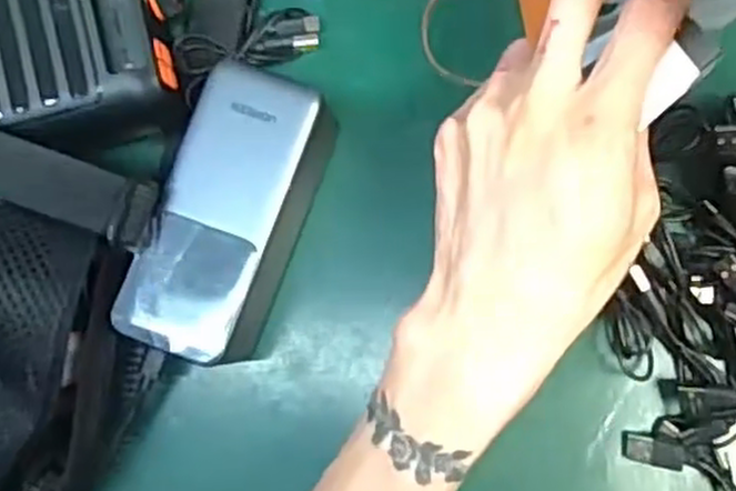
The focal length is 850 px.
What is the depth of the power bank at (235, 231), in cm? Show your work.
Edges: (281, 79), (174, 356)
Actual size ≈ 13.9 cm
Size in pixels = √((281 − 174)² + (356 − 79)²) = 297 px
Distance from the camera = focal length × actual size ÷ size in pixels = 850 × 13.9 ÷ 297 = 39.8 cm
